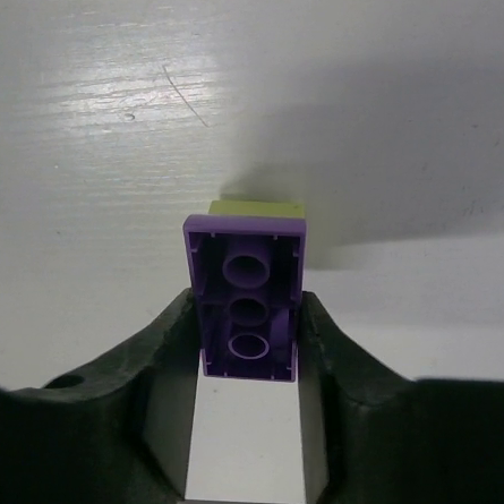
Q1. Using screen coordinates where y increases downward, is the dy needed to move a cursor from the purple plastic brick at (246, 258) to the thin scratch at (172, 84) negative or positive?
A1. negative

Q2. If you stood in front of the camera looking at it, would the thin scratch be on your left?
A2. no

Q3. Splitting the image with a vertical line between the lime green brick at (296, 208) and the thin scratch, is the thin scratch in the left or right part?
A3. left

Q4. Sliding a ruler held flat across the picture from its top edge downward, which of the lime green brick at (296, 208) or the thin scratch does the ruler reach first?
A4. the thin scratch

